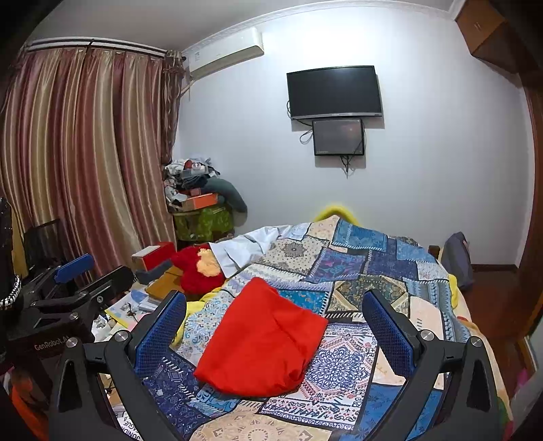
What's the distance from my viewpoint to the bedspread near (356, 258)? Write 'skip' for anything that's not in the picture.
83 centimeters.
